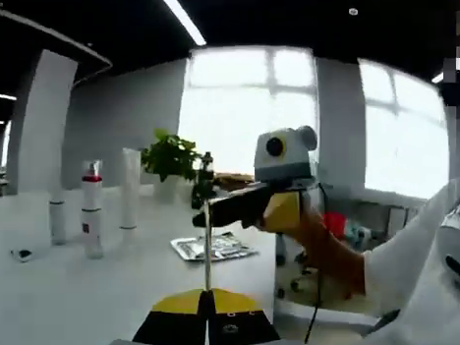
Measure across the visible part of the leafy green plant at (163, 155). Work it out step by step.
Actual size ≈ 26.6 cm
Endpoints: (146, 148), (192, 168)
Size in the image = √((192 - 146)² + (168 - 148)²) = 50 px
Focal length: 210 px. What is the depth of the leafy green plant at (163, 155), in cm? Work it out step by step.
Depth = focal length × actual size / size in the image = 210 × 26.6 / 50 = 111.7 cm
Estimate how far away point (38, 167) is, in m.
2.098
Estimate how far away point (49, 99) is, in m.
2.031
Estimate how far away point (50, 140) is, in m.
2.207
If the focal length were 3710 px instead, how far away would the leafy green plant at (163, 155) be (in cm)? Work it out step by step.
Depth = focal length × actual size / size in the image = 3710 × 26.6 / 50 = 1973.7 cm
